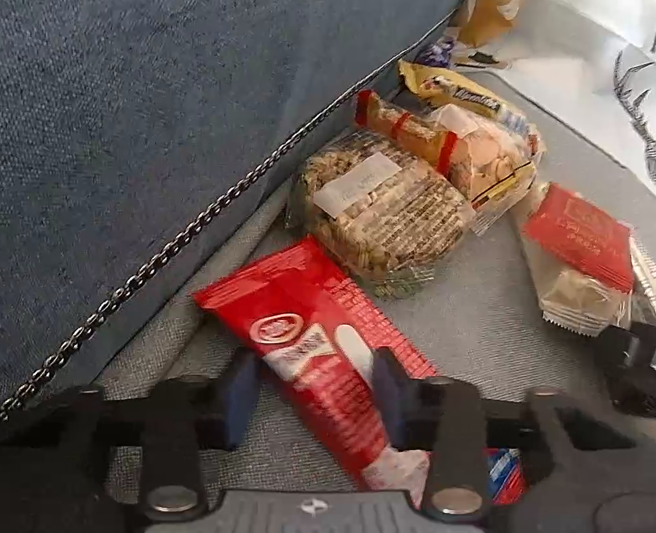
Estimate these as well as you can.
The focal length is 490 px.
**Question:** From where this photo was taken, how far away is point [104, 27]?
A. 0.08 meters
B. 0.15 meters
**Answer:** A.

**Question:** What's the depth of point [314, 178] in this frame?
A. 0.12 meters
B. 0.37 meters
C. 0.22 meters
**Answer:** C.

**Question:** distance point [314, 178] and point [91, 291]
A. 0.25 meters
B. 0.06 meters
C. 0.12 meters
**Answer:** C.

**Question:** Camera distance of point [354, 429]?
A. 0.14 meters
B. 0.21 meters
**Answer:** A.

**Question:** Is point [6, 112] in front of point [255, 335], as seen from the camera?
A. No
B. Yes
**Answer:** B.

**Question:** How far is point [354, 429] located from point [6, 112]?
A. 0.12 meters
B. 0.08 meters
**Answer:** A.

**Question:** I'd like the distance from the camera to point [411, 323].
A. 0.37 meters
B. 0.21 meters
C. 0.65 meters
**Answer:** B.

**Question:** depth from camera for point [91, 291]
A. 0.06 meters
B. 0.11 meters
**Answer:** B.

